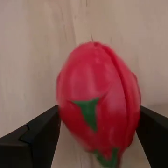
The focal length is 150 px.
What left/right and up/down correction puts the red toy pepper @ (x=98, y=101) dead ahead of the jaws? 0.004 m left, 0.022 m up.
